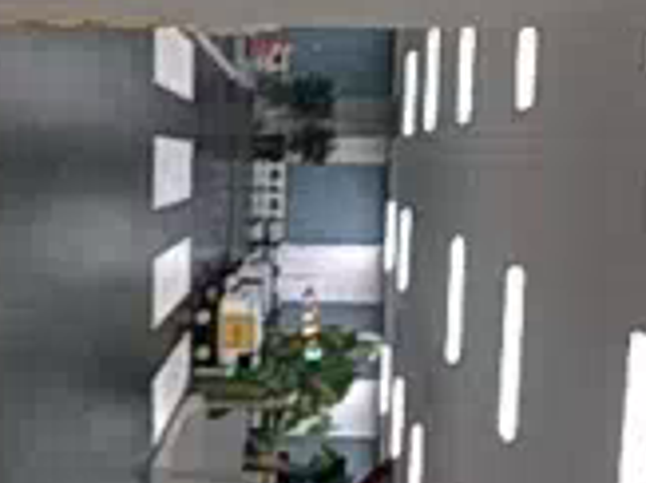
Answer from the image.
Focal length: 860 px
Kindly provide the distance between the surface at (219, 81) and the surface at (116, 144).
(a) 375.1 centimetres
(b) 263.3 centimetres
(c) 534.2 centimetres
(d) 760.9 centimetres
(c)
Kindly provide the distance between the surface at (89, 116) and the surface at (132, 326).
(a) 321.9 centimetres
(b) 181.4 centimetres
(b)
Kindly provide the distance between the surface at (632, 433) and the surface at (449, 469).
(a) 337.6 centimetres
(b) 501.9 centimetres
(b)
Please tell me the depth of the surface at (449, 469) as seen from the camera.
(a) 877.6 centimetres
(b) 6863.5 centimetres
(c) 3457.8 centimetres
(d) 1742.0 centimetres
(a)
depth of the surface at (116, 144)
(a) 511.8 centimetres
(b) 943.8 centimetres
(a)
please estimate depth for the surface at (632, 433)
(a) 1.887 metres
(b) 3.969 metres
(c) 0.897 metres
(b)
